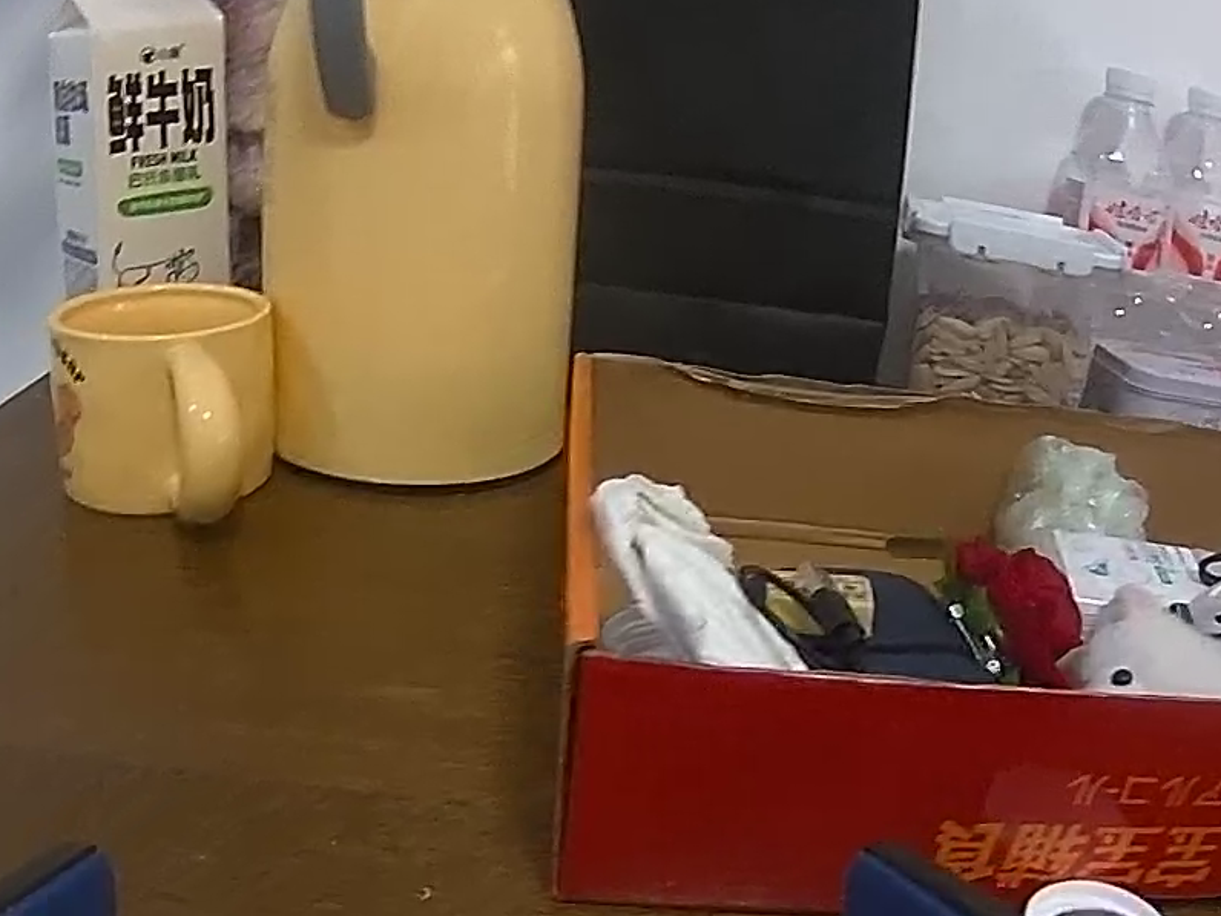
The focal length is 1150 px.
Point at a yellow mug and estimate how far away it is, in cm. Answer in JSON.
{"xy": [161, 398], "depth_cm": 42.8}
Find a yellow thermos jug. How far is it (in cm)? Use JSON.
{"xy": [430, 191], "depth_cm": 44.2}
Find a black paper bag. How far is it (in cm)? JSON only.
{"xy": [737, 68], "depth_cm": 53.6}
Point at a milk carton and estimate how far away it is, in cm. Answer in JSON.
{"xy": [138, 129], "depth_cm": 51.6}
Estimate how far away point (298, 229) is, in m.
0.461
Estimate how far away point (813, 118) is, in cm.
53.8
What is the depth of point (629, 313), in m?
0.599
